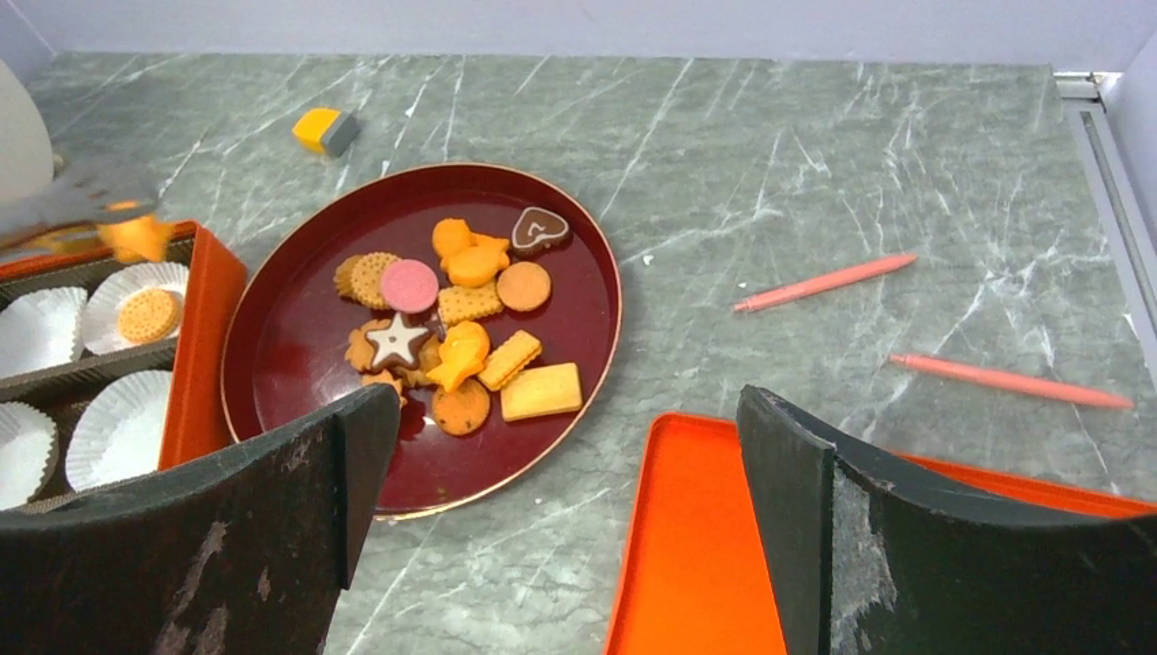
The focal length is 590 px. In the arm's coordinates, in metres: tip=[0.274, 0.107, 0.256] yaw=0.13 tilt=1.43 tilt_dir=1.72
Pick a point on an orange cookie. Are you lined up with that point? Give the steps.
Orange cookie: pixel (460, 408)
Going straight down, the gripper lands at: (631, 566)
Gap right in the image: about -0.116 m
Gap up in the image: about 0.104 m
Image right, in the arm's axes = (cos(yaw), sin(yaw)) = (cos(0.13), sin(0.13)) = (0.992, 0.130)
Image up, in the arm's axes = (-sin(yaw), cos(yaw)) = (-0.130, 0.992)
Move = gap right * image right + gap up * image up = -0.116 * (0.992, 0.130) + 0.104 * (-0.130, 0.992) = (-0.129, 0.088) m
New position = tip + move = (0.274, 0.107) + (-0.129, 0.088) = (0.145, 0.195) m
Length of the move = sqrt((-0.129)^2 + 0.088^2) = 0.156 m
Lined up (within 0.02 m)? 0.156 >= 0.02, so no
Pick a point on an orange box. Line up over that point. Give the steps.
Orange box: pixel (198, 435)
Going straight down, the gripper lands at: (631, 566)
Gap right in the image: about -0.289 m
Gap up in the image: about 0.081 m
Image right, in the arm's axes = (cos(yaw), sin(yaw)) = (cos(0.13), sin(0.13)) = (0.992, 0.130)
Image up, in the arm's axes = (-sin(yaw), cos(yaw)) = (-0.130, 0.992)
Move = gap right * image right + gap up * image up = -0.289 * (0.992, 0.130) + 0.081 * (-0.130, 0.992) = (-0.297, 0.043) m
New position = tip + move = (0.274, 0.107) + (-0.297, 0.043) = (-0.023, 0.150) m
Length of the move = sqrt((-0.297)^2 + 0.043^2) = 0.300 m
Already lined up (within 0.02 m)? 0.300 >= 0.02, so no
